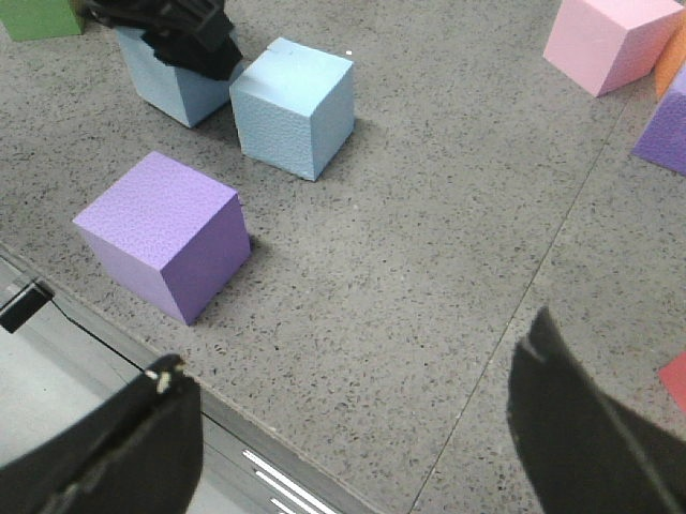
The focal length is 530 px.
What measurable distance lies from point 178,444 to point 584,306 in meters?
0.270

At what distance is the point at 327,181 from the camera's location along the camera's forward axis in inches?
14.45

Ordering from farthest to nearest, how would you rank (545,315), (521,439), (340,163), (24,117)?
(24,117)
(340,163)
(545,315)
(521,439)

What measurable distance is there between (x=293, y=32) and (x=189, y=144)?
0.511 ft

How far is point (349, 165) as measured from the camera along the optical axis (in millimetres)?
376

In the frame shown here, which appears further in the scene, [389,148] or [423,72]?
[423,72]

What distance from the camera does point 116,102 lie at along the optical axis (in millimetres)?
415

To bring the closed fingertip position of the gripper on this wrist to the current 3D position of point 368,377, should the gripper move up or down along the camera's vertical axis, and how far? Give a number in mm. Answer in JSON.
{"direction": "down", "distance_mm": 40}

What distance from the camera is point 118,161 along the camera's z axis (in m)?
0.378

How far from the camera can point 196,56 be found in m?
0.324

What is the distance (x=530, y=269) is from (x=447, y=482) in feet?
0.451

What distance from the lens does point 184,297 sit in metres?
0.284

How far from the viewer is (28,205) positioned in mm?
355

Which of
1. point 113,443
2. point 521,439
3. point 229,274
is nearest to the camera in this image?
point 113,443

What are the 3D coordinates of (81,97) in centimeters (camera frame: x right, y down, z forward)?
(-20.2, -11.5, 41.7)

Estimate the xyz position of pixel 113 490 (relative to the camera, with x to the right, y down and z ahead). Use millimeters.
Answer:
(-33, 36, 79)

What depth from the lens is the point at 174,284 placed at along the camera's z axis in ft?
0.889

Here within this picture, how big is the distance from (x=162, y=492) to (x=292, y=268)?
0.231m

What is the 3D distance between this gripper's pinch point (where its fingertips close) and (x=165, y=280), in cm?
17.2

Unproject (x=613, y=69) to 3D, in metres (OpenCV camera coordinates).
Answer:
(0.204, -0.131, 0.396)

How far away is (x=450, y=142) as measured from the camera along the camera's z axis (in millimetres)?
388

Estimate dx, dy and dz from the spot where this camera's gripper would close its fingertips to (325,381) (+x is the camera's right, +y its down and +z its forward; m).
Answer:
(-0.011, 0.042, 0.168)

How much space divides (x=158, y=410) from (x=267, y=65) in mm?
292

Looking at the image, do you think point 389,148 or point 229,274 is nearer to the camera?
point 229,274

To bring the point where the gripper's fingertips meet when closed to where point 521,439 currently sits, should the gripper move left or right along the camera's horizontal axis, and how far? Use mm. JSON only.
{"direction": "right", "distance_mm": 34}

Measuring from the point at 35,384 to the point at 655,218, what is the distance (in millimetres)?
1270

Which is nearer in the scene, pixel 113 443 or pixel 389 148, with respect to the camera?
pixel 113 443
